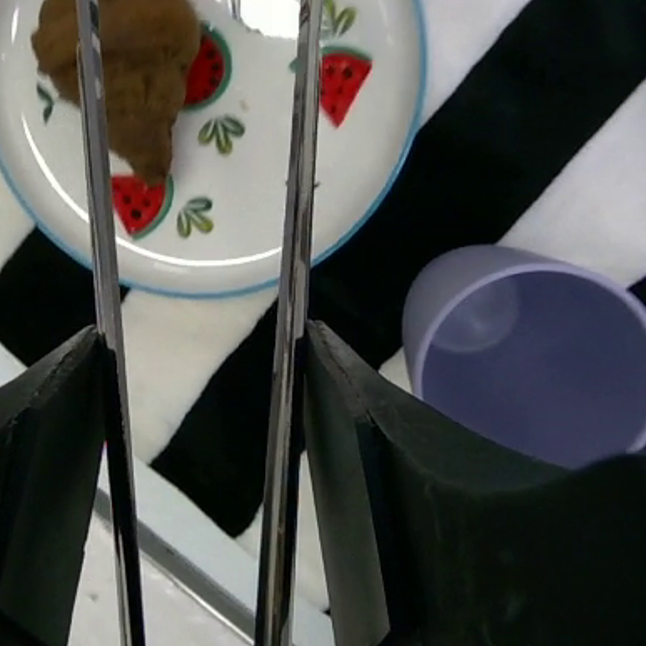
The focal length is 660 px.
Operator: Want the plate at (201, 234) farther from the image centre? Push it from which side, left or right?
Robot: right
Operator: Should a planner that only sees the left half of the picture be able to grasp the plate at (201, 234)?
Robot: yes
